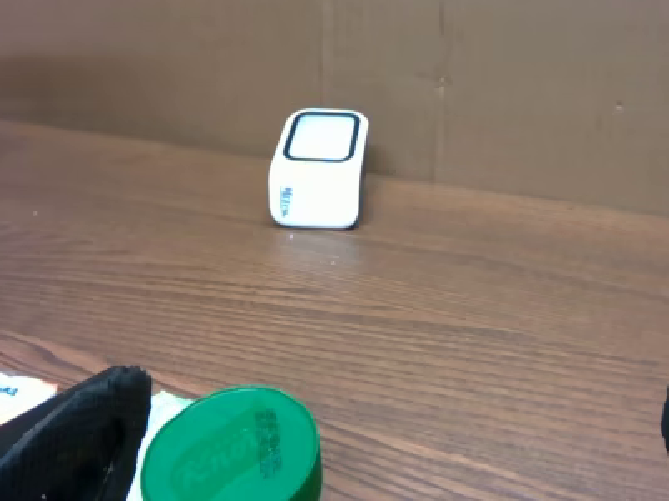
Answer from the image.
From where the fingers are now, what move reaches the jar lid seen at (237, 450)? Give all three directions. Roughly is fine. Write numbers in words. Answer: Left: seven centimetres; down: ten centimetres; forward: eight centimetres.
